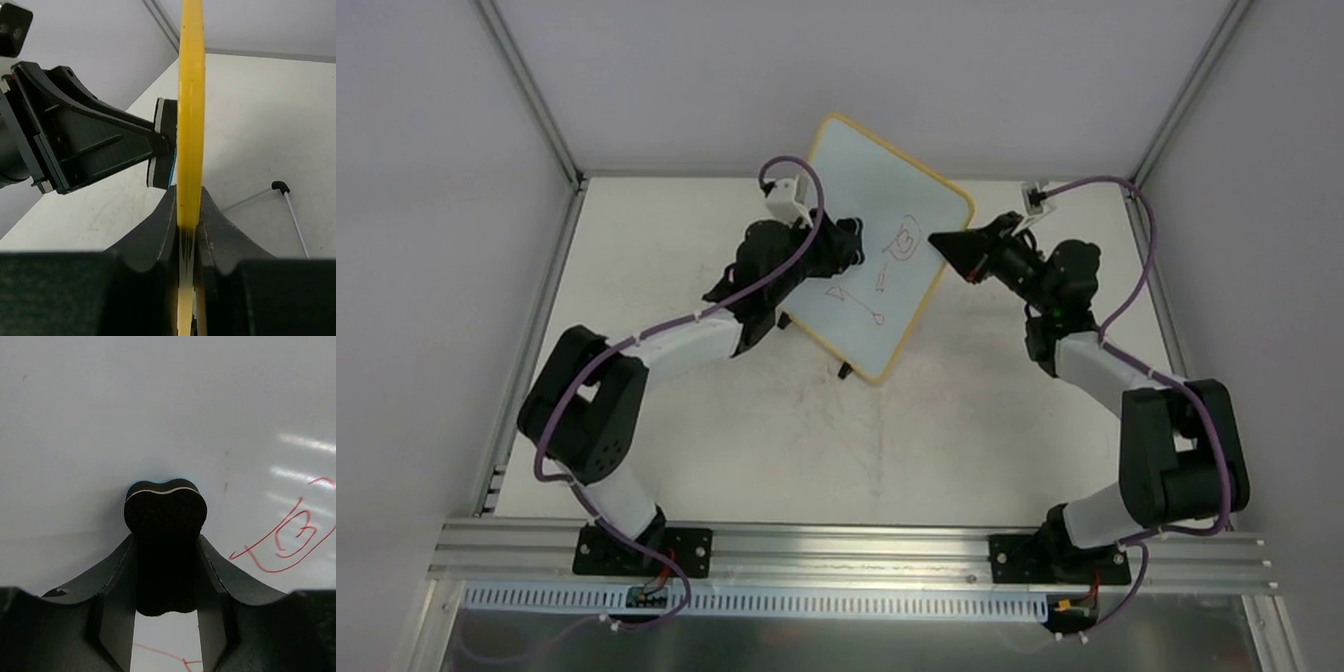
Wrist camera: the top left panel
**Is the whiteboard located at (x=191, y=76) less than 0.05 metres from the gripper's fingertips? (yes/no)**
No.

